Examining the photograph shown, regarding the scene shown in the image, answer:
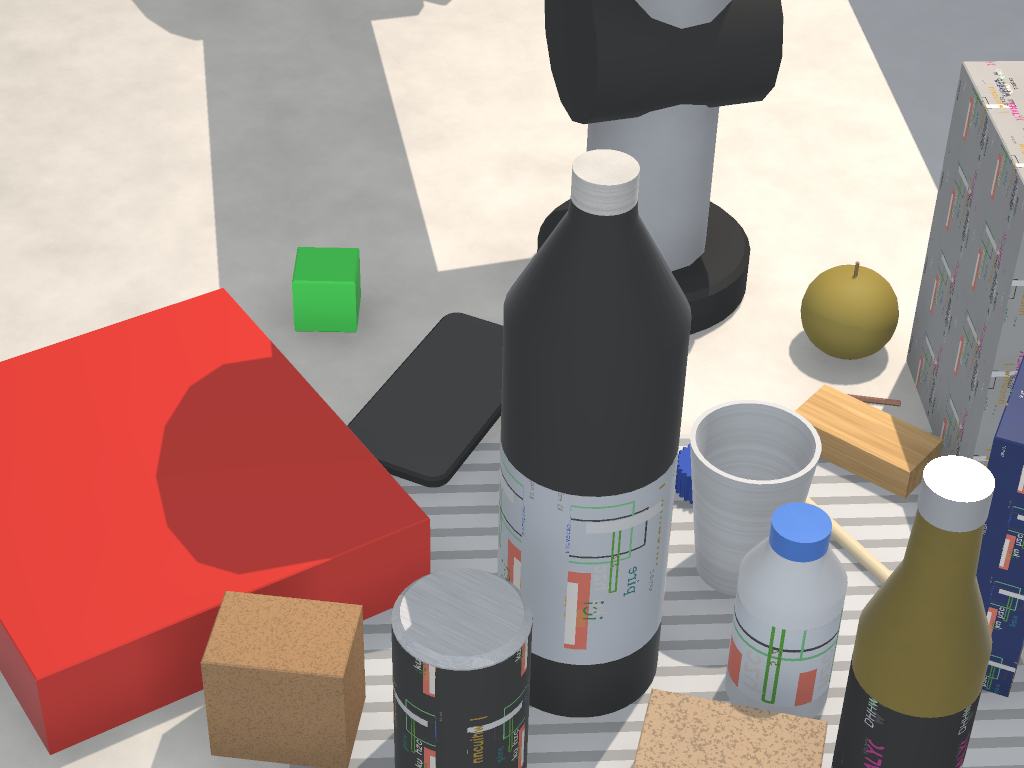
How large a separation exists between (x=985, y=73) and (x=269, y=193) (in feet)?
1.759

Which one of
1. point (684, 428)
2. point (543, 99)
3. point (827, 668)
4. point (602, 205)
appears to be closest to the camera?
point (602, 205)

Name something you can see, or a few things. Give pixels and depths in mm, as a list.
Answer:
- bottle (923, 635): 844 mm
- block (870, 441): 1162 mm

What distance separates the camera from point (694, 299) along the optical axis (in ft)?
4.119

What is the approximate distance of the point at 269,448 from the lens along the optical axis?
1090 mm

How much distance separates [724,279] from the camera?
1.269 meters

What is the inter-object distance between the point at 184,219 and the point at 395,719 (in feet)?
1.805

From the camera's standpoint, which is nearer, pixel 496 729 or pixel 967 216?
pixel 496 729

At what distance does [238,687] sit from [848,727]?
0.973 ft

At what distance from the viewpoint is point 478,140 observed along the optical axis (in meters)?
1.466

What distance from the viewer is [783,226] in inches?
54.41

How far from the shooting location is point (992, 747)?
1.002 m

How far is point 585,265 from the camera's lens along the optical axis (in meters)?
0.861

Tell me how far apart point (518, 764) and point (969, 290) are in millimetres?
397

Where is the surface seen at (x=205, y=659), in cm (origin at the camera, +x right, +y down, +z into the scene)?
(-15.0, 13.5, 94.4)

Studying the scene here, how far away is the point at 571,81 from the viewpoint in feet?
3.948

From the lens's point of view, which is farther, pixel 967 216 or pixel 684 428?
pixel 684 428

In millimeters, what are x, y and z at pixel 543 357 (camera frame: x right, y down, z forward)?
(14, -12, 874)
